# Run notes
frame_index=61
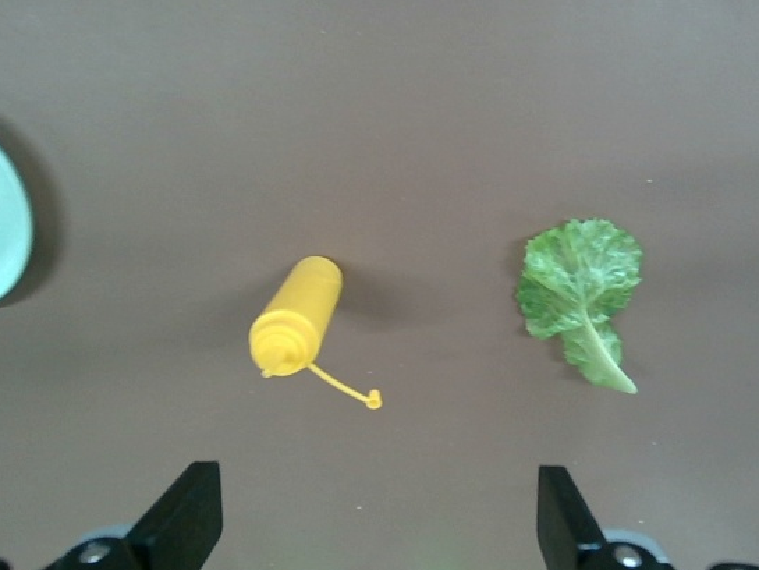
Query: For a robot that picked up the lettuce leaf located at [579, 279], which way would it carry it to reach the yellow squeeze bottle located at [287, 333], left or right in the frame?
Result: left
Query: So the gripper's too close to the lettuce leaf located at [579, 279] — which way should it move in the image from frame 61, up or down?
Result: down
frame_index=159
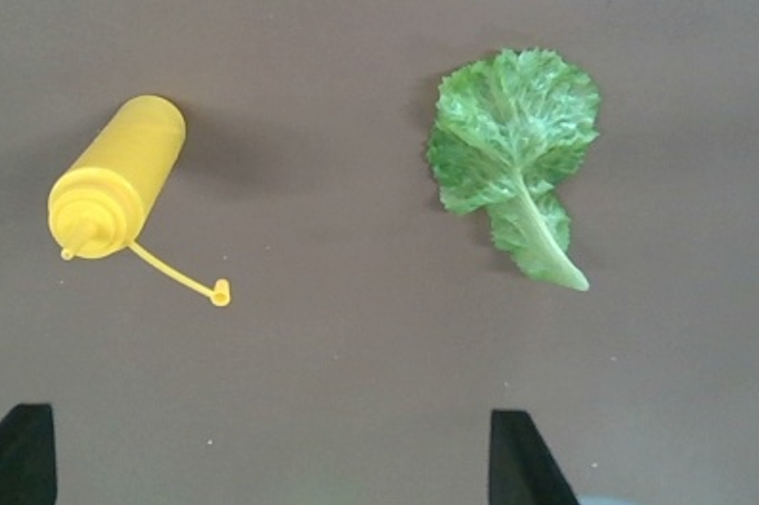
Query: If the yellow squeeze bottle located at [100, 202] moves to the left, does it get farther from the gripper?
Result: yep
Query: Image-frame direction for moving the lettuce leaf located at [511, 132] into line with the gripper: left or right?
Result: left
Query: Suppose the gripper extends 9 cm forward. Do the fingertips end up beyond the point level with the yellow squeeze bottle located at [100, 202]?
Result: nope
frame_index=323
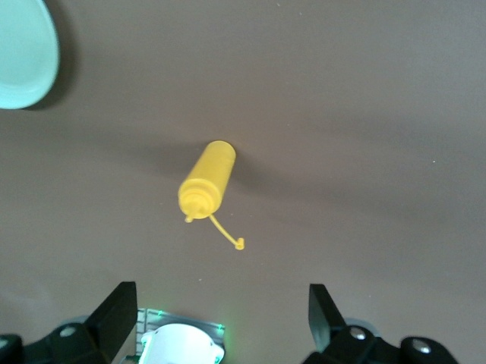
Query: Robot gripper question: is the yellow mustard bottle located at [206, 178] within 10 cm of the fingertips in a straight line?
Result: nope
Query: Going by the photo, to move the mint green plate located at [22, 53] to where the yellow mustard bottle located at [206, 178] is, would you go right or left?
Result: right
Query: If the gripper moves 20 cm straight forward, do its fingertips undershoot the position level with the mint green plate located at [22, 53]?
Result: yep
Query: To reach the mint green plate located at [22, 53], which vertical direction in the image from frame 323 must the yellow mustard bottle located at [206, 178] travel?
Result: up
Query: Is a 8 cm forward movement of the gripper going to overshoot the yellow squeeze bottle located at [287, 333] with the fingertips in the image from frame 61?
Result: nope
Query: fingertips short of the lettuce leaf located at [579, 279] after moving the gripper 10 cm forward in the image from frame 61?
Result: yep
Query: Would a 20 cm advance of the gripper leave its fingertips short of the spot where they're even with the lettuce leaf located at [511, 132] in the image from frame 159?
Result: yep
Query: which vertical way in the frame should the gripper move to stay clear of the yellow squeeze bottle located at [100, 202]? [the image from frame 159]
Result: down
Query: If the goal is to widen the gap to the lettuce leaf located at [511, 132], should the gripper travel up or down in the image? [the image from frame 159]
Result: down
